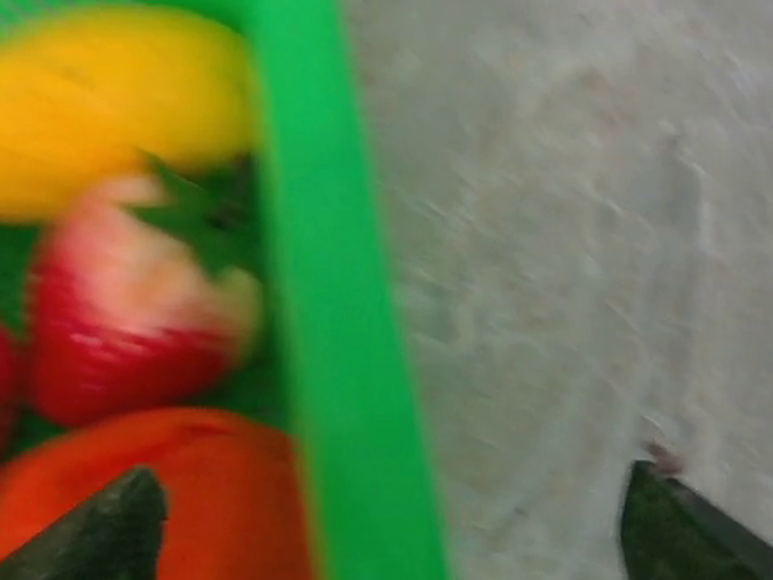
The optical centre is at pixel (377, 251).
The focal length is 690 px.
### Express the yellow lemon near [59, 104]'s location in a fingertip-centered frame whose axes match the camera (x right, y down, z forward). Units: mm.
(-83, -72, 81)

